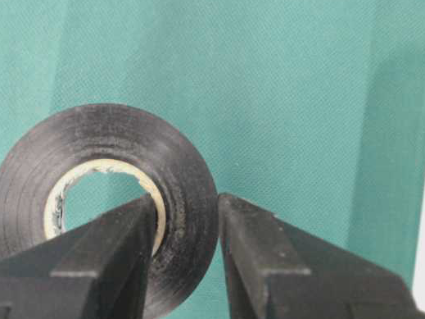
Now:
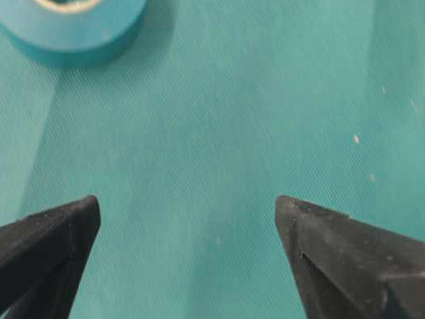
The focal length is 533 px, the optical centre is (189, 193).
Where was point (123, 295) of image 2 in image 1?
out of view
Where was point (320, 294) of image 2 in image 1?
on the gripper
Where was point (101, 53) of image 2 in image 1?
out of view
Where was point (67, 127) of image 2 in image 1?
out of view
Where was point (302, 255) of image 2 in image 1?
on the gripper
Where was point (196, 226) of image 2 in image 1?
out of view
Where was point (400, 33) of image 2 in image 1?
out of view
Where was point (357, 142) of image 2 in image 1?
out of view
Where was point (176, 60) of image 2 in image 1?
out of view
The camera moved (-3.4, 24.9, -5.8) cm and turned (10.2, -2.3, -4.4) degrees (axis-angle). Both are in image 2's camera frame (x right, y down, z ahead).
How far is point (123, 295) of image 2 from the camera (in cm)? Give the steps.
Match in image 1: out of view, so can't triangulate
Estimated depth ≈ 22.3 cm
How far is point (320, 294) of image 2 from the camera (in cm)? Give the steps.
Match in image 1: it moves with the camera, so can't triangulate
Estimated depth ≈ 12.8 cm
